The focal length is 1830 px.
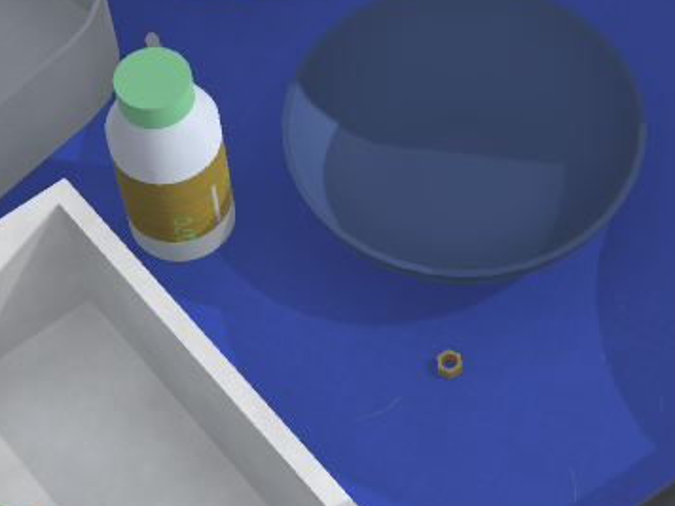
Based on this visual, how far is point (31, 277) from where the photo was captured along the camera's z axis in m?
0.728

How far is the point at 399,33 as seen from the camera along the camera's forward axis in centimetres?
80.7

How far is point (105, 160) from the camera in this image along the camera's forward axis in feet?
2.650

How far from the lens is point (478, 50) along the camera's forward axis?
811mm

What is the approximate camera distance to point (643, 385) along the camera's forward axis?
2.413 ft
